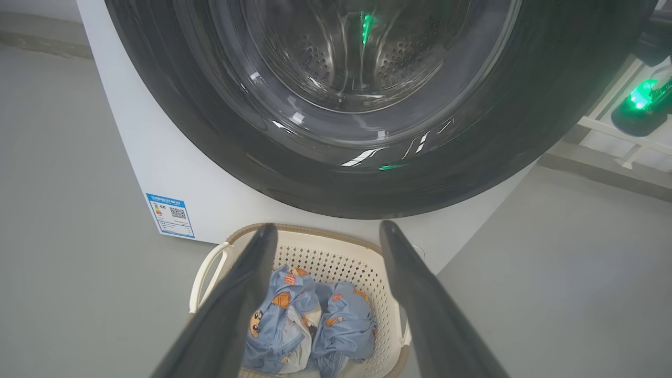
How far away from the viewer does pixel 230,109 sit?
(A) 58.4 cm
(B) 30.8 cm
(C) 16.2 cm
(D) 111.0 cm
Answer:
(B) 30.8 cm
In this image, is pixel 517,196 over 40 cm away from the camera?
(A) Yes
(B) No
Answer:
(A) Yes
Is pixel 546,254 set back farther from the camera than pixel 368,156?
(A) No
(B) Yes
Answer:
(B) Yes
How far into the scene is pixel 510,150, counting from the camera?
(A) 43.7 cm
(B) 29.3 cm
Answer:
(B) 29.3 cm
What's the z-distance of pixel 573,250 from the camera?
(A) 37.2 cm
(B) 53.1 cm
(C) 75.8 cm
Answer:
(C) 75.8 cm
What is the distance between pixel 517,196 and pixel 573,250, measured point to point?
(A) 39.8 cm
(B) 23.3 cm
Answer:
(B) 23.3 cm
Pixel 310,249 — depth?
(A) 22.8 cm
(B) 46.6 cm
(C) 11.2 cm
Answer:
(B) 46.6 cm
